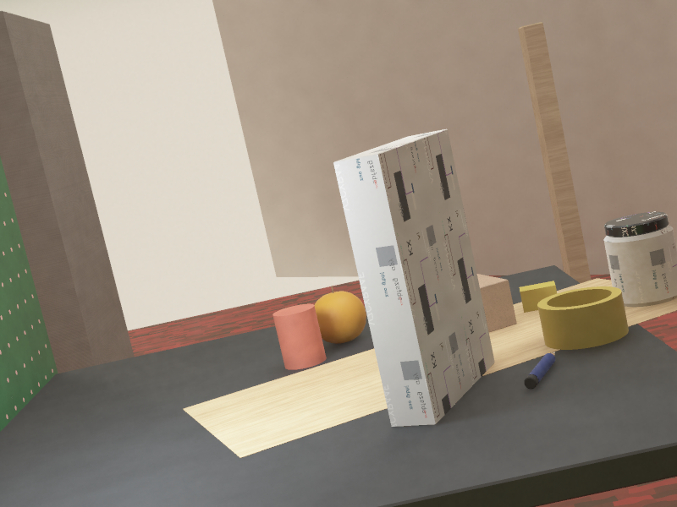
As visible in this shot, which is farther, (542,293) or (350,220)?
(542,293)

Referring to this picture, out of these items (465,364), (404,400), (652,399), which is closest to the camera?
(652,399)

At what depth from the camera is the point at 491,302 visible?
1375mm

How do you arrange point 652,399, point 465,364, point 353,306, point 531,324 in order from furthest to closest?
point 353,306, point 531,324, point 465,364, point 652,399

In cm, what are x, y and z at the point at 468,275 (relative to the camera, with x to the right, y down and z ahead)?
(14.6, 2.5, 119.2)

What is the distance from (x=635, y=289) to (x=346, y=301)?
38.9 centimetres

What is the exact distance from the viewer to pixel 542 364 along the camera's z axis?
114.3 centimetres

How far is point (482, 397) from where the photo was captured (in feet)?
3.663

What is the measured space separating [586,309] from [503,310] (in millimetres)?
191

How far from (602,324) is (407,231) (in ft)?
0.964

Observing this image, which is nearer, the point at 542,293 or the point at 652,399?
the point at 652,399

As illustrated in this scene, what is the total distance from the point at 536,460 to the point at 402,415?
0.634 feet

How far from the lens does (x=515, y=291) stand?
158.3 centimetres

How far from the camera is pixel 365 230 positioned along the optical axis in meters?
1.045

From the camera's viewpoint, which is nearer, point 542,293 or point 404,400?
point 404,400

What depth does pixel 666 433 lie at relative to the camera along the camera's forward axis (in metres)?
0.907

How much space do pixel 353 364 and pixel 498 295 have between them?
210 mm

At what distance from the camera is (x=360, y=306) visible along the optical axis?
1.485m

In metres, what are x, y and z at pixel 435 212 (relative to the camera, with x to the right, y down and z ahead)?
(0.103, -0.044, 1.129)

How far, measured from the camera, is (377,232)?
104.0 cm

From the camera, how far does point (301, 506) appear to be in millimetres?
925

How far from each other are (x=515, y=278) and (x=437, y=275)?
59.2cm

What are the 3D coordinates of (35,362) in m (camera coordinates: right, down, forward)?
(-0.468, 0.168, 1.635)
